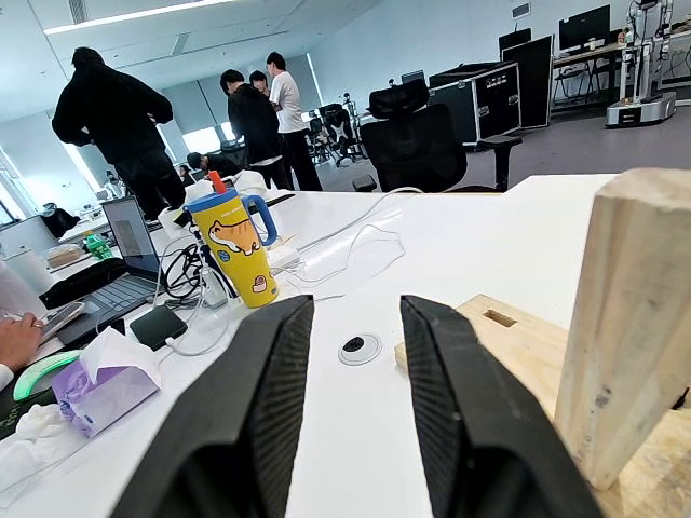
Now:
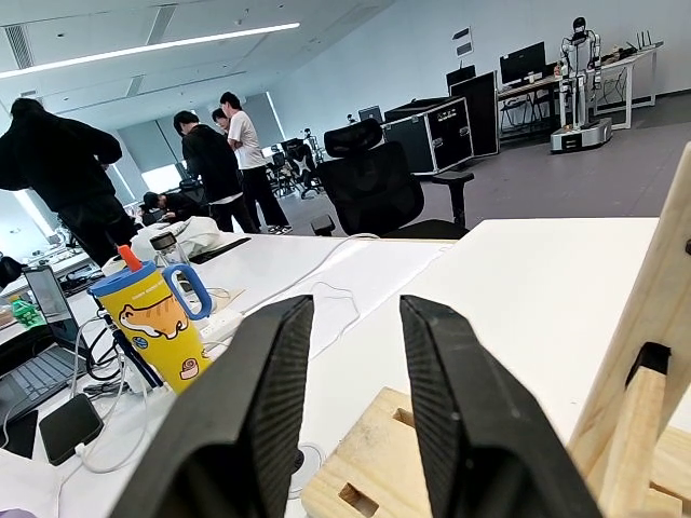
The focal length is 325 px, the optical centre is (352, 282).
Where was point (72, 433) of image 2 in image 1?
[161, 330]
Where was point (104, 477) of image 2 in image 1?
[193, 358]
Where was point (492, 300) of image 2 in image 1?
[534, 239]
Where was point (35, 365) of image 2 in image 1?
[112, 288]
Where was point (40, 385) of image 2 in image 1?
[122, 301]
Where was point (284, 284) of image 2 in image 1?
[334, 229]
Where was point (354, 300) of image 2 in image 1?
[400, 241]
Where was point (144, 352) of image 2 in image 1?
[225, 265]
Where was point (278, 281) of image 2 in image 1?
[326, 227]
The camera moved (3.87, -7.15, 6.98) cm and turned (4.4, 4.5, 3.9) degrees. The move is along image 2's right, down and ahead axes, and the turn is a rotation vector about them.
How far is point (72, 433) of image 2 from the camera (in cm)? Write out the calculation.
Match in image 1: (161, 330)
Lens distortion: small
With the camera's turn undone = (161, 330) rotated by (-4.4, -4.5, -3.9) degrees = (126, 374)
Parallax in y = 374 − 433 = -59 px
Pixels from centre = 374 − 282 = 92 px
Depth = (focal length × move down − pixels from centre × move ahead) ÷ parallax = (325 × (-7.15) − 92 × 6.98) ÷ (-59) = (-2323.75 − 642.16) ÷ (-59) = -2965.91 ÷ (-59) = 50.3 cm
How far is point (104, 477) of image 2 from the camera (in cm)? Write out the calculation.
Match in image 1: (193, 358)
Lens distortion: small
With the camera's turn undone = (193, 358) rotated by (-4.4, -4.5, -3.9) degrees = (163, 401)
Parallax in y = 401 − 477 = -76 px
Pixels from centre = 401 − 282 = 119 px
Depth = (focal length × move down − pixels from centre × move ahead) ÷ parallax = (325 × (-7.15) − 119 × 6.98) ÷ (-76) = (-2323.75 − 830.62) ÷ (-76) = -3154.37 ÷ (-76) = 41.5 cm
